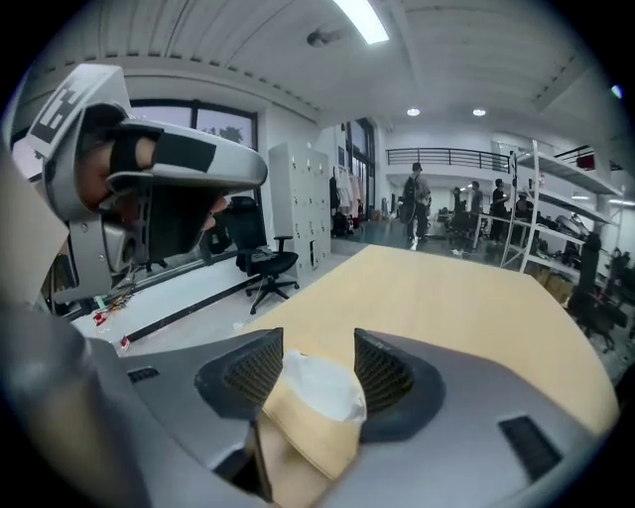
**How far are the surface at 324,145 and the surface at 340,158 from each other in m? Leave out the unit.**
0.66

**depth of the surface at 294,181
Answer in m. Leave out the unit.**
1.71

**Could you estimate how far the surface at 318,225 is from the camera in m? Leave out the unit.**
2.28

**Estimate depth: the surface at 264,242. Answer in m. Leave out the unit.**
1.73

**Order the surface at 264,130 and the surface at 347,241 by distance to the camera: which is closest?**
surface at 264,130

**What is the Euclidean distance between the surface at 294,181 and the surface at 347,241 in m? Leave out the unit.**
1.61

